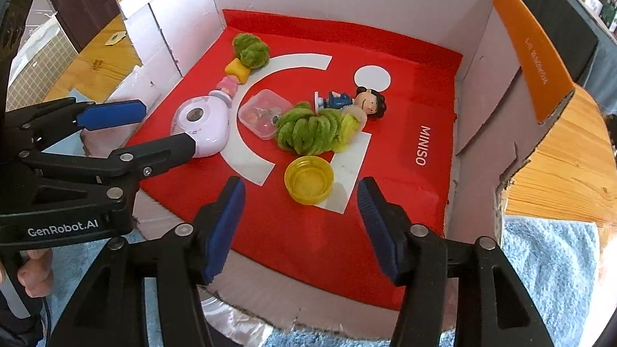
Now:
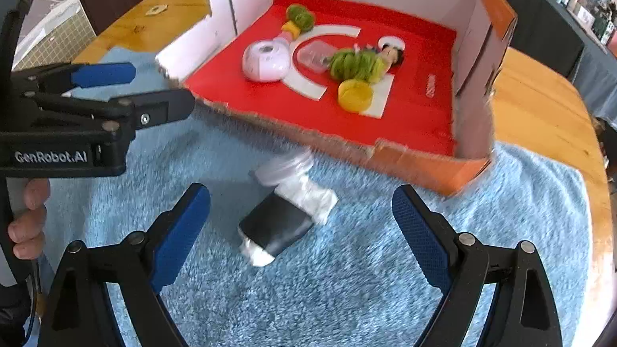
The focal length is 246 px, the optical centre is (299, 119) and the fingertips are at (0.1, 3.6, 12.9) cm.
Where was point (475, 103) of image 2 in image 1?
[483, 192]
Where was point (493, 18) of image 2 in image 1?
[524, 60]
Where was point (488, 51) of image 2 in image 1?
[511, 112]
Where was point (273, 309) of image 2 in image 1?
out of view
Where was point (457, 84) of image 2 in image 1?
[460, 136]
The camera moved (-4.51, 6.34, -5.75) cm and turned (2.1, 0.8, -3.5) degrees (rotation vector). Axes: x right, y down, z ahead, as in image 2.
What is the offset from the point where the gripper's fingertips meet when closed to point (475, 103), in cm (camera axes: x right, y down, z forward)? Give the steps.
Match in image 1: (483, 192)
Lens distortion: too large to triangulate
Depth ≈ 16.4 cm
Right of the camera ≈ 14.5 cm
Down from the camera ≈ -1.4 cm
From the fingertips = (right, down, depth) − fingertips = (14.5, -1.4, 16.4) − (0.1, 3.6, 12.9) = (14.4, -5.0, 3.5) cm
Between the fingers? no
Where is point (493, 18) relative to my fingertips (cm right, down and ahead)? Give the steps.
Match in image 1: (524, 60)
Lens distortion: too large to triangulate
Depth ≈ 14.0 cm
Right of the camera ≈ 15.8 cm
Down from the camera ≈ -8.2 cm
From the fingertips = (right, down, depth) − fingertips = (15.8, -8.2, 14.0) − (0.1, 3.6, 12.9) = (15.7, -11.8, 1.1) cm
Between the fingers? no
